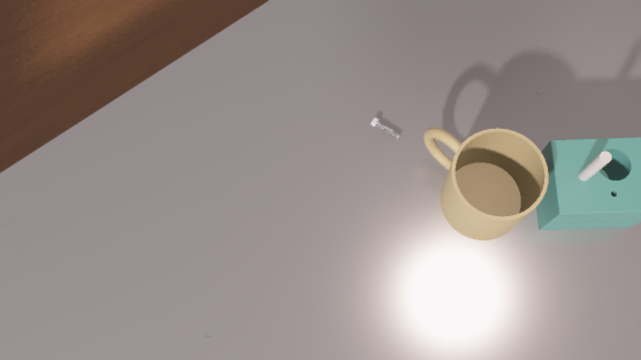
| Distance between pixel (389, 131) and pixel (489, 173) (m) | 0.105 |
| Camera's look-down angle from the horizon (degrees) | 72 |
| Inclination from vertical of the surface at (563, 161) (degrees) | 90 |
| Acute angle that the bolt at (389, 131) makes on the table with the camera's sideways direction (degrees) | 36 |
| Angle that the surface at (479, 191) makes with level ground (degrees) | 0 |
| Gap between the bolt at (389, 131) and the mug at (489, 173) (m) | 0.037 |
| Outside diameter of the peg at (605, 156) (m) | 0.009 |
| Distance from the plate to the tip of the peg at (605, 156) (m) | 0.047 |
